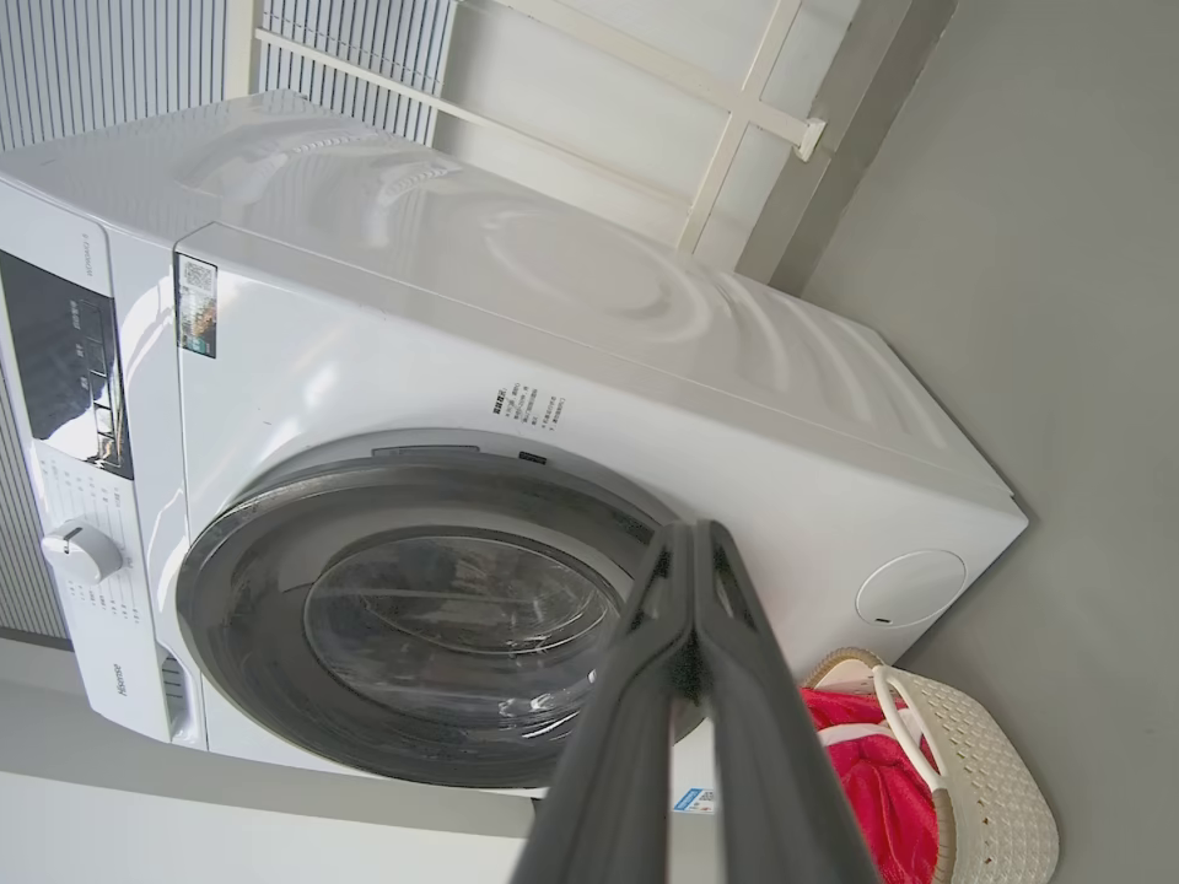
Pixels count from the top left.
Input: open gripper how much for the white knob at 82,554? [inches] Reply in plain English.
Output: Looks like 2.1 in.
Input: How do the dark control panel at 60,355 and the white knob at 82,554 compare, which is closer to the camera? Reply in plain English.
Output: That would be the dark control panel.
